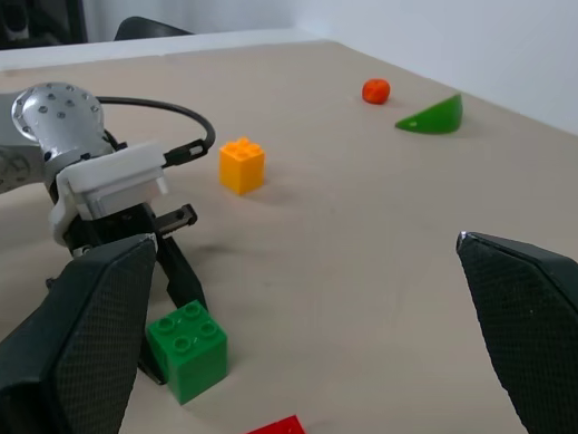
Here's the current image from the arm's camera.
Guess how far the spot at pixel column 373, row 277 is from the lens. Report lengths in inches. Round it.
~13 inches

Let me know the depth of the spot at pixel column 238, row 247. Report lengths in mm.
~344 millimeters

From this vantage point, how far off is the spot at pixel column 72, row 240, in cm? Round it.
~26 centimeters

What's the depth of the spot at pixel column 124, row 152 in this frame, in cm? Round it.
~23 centimeters

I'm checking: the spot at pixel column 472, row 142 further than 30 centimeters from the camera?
yes

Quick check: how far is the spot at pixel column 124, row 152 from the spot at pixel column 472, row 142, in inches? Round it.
~19 inches

